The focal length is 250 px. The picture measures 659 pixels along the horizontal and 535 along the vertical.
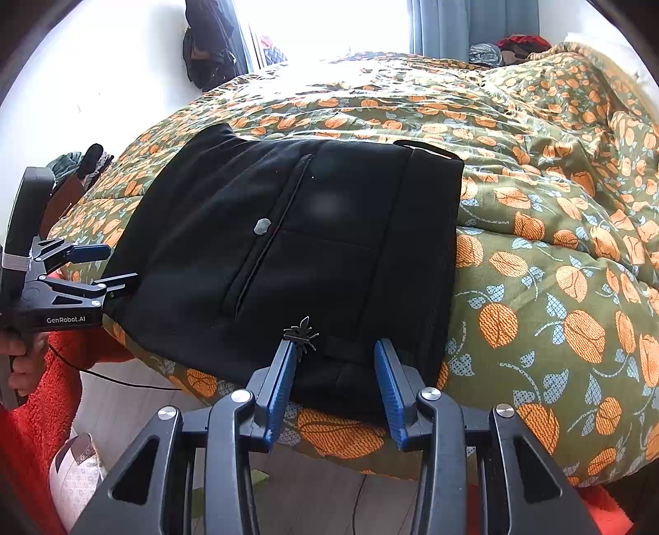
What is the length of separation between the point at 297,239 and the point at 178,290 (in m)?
0.09

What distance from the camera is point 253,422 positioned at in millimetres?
68

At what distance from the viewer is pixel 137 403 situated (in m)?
0.61

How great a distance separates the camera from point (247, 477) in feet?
0.16

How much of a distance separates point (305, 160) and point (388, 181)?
62mm

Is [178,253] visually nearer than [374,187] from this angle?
No

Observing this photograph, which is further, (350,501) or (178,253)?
(350,501)

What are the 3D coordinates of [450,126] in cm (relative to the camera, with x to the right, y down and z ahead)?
(19.5, -26.3, 32.8)

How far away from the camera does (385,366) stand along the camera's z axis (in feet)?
0.32

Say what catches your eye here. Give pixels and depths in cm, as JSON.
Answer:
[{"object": "floral quilt", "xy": [536, 231], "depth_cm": 16.8}]

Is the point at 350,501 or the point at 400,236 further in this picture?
the point at 350,501

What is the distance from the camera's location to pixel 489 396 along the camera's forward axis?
0.360 ft

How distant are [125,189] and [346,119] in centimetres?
45.1

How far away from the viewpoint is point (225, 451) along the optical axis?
0.05m

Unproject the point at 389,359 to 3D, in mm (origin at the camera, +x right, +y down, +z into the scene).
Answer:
(23, 31, 101)

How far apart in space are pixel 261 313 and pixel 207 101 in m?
1.20

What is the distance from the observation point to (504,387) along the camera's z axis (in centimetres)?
10.9

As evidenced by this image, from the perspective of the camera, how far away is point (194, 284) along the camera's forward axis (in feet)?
0.49
